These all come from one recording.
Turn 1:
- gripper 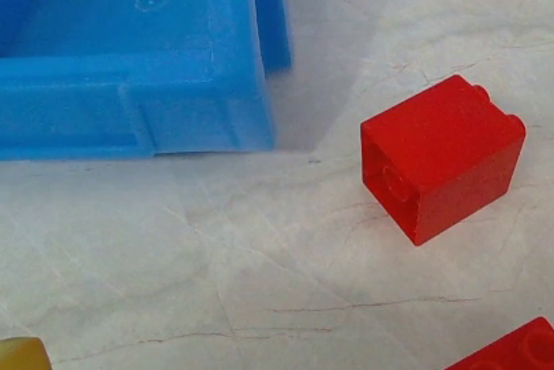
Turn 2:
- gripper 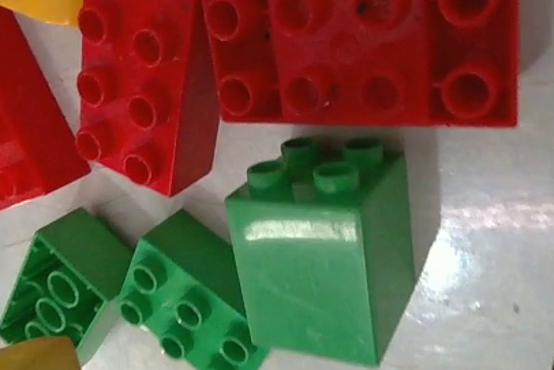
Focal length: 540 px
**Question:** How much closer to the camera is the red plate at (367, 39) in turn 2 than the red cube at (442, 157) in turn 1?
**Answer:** 5.4 centimetres

